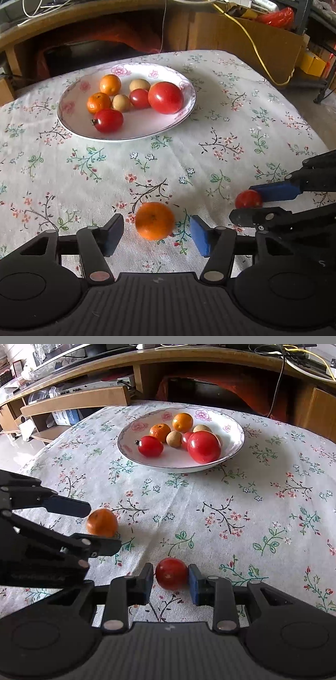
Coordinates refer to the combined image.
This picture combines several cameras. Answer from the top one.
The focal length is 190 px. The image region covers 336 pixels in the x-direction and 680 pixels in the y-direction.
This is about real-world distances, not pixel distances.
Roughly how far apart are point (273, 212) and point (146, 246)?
0.357 feet

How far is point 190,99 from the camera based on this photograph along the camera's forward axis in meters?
0.229

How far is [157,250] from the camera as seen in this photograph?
0.157m

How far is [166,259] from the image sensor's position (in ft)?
0.500

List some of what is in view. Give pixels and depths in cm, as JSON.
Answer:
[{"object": "bench", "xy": [29, 165], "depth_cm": 19.1}, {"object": "mandarin", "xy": [154, 220], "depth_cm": 13.4}]

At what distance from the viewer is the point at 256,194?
16.6 cm

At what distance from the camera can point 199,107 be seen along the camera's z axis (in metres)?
0.268

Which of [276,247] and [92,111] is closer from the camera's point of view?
[276,247]

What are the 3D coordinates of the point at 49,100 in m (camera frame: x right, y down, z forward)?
(-0.201, -0.118, 0.273)

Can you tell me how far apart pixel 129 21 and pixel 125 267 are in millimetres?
577

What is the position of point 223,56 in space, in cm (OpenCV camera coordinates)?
(12.9, -25.3, 37.4)

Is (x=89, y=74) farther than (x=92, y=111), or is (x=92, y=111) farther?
(x=89, y=74)

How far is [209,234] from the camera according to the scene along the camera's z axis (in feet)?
0.339

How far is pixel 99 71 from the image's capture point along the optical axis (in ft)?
0.877

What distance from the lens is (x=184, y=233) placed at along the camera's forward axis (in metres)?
0.167

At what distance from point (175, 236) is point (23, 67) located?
17.14 inches

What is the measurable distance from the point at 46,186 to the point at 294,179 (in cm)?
24.6
